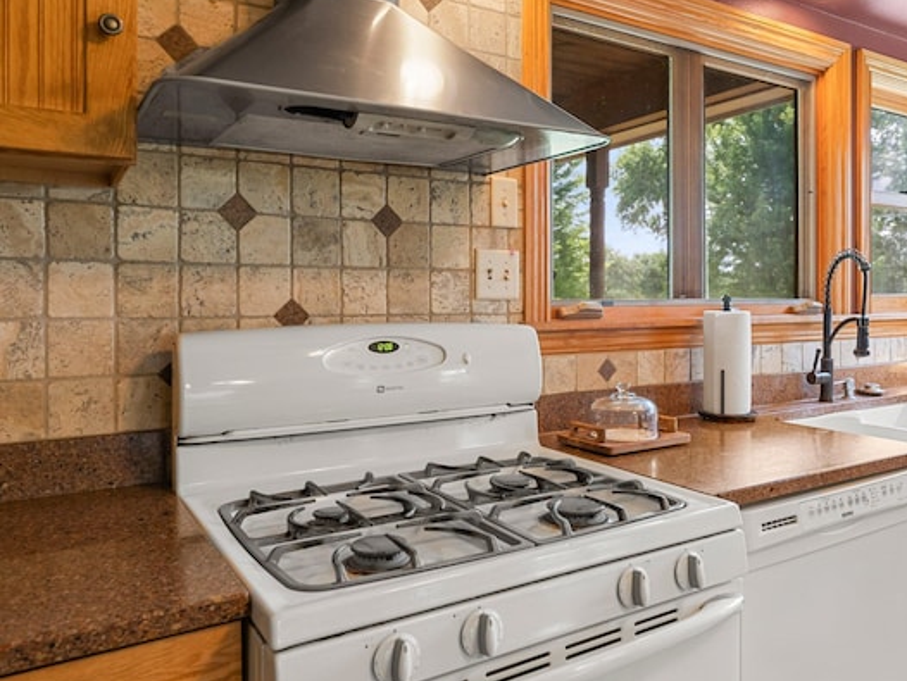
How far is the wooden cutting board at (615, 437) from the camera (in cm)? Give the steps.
Opposite edges: (559, 443), (689, 434)
Actual span ~ 30.1 cm
Apparent span = sqrt((689 - 559)**2 + (443 - 434)**2) = 130 px
Focal length ~ 770 px
Distance = focal length * actual span / apparent span = 770 * 30.1 / 130 = 178.3 cm
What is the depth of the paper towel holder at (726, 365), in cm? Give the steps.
Opposite edges: (726, 294), (726, 419)
Actual span ~ 34.6 cm
Apparent span = 419 - 294 = 125 px
Distance = focal length * actual span / apparent span = 770 * 34.6 / 125 = 213.1 cm
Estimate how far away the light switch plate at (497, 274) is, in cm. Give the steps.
Opposite edges: (497, 249), (497, 300)
Actual span ~ 12.3 cm
Apparent span = 300 - 249 = 51 px
Distance = focal length * actual span / apparent span = 770 * 12.3 / 51 = 185.7 cm
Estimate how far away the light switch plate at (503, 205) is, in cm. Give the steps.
Opposite edges: (505, 176), (505, 228)
Actual span ~ 12.6 cm
Apparent span = 228 - 176 = 52 px
Distance = focal length * actual span / apparent span = 770 * 12.6 / 52 = 186.6 cm
